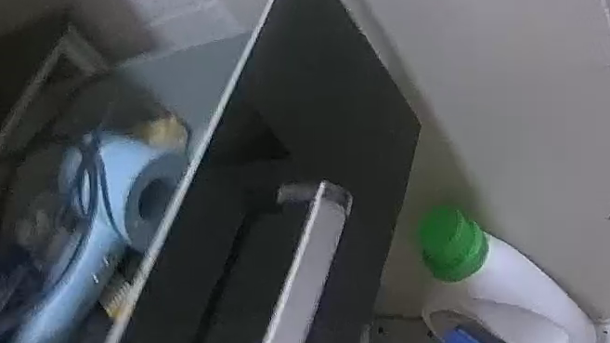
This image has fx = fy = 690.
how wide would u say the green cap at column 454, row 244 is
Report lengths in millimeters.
59 mm

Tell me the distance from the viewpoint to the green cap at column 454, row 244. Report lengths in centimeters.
58.4 cm

